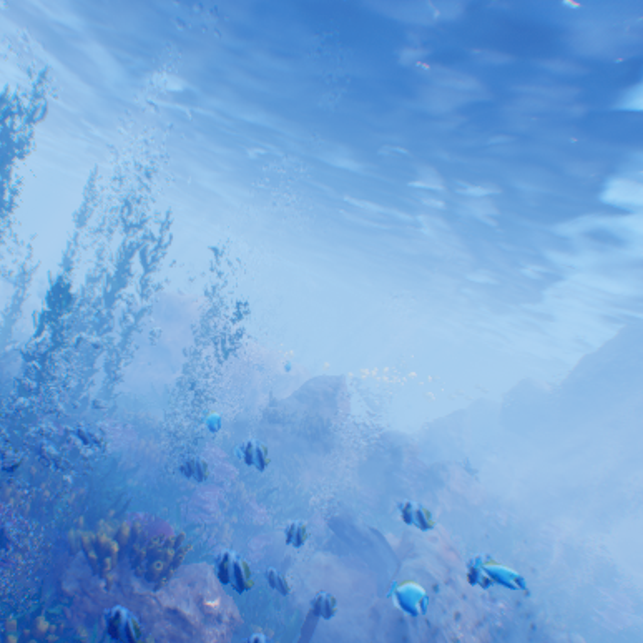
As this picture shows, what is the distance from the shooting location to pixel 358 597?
1232 cm

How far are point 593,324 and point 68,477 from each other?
3323 centimetres

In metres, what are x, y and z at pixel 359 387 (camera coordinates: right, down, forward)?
(2.28, 4.61, 35.75)

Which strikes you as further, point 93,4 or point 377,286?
point 377,286

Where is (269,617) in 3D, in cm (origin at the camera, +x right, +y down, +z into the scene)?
(-108, 613, 1029)

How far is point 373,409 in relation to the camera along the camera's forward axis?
114ft

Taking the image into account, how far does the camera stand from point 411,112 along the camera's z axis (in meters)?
16.6

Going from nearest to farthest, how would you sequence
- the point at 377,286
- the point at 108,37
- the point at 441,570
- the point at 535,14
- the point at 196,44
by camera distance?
the point at 535,14, the point at 441,570, the point at 196,44, the point at 108,37, the point at 377,286

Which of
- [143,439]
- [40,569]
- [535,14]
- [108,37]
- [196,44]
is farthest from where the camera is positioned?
[108,37]

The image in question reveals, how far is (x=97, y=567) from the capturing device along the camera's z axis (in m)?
7.54

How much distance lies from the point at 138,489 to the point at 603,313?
27268 millimetres

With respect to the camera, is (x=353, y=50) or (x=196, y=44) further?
(x=196, y=44)

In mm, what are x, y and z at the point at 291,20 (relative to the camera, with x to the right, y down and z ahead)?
(-894, -7245, 14081)

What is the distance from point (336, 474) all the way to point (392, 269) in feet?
79.0

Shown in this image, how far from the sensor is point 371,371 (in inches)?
1616

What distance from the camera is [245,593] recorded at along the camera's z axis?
35.7 ft

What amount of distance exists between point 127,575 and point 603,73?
13.2 meters

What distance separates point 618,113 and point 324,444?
42.9 ft

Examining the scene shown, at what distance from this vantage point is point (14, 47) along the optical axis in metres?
22.8

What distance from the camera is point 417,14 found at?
12356mm

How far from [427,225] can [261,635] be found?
76.3 ft

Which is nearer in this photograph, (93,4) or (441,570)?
(441,570)

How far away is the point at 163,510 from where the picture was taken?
12.2 metres
